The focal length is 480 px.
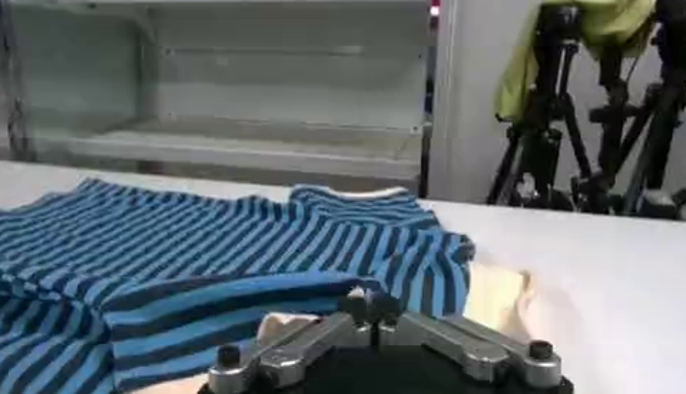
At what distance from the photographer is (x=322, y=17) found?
4.375 feet

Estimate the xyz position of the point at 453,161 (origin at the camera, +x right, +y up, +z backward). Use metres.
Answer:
(0.342, 0.110, -1.464)

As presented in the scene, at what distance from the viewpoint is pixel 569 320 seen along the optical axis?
0.322 m

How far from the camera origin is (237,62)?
1.439 m

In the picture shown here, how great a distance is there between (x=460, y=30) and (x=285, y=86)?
53.8 cm

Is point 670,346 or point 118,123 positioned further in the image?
point 118,123

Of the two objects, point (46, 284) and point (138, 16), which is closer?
point (46, 284)

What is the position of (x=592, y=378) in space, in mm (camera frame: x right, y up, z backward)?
(142, -103, -262)

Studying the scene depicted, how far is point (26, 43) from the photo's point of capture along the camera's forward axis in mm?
1117

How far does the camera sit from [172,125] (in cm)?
141.9

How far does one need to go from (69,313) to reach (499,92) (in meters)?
1.025

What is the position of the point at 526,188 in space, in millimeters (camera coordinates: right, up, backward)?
(400, 18, -1022)

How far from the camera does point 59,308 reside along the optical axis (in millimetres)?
308

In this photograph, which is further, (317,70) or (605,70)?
(317,70)

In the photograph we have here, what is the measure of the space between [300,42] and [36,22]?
2.113 feet

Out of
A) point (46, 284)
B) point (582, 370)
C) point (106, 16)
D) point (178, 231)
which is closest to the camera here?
point (582, 370)

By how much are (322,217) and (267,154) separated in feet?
2.018

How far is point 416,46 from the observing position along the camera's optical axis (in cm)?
128.9

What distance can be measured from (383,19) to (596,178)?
68.3cm

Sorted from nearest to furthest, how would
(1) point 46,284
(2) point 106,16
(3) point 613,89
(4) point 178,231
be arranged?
(1) point 46,284
(4) point 178,231
(3) point 613,89
(2) point 106,16

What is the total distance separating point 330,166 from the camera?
1.053 metres

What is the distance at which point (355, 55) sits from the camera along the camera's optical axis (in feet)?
4.391

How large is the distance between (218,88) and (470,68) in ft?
2.511
